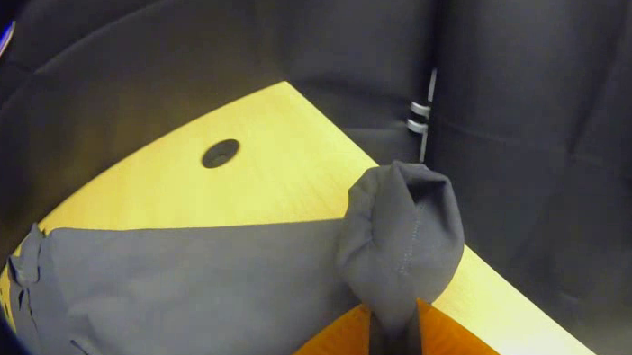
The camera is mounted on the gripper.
Input: I want to know how far point (156, 191) is from point (611, 113). In millimeters, please.
Output: about 601 millimetres
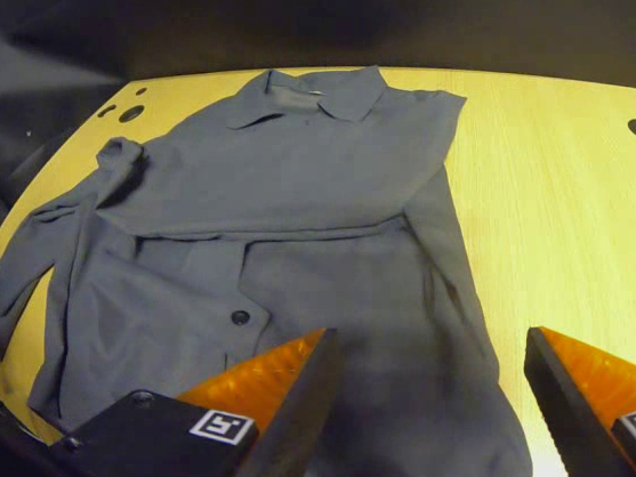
Input: I want to know how far point (548, 286) is from point (432, 310). In millimeters, please.
Output: about 101 millimetres
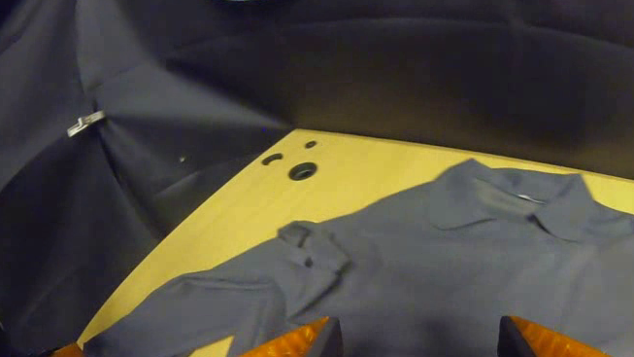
Input: I want to know how far point (189, 239) is from point (252, 356). In millimeters, please.
Output: about 402 millimetres
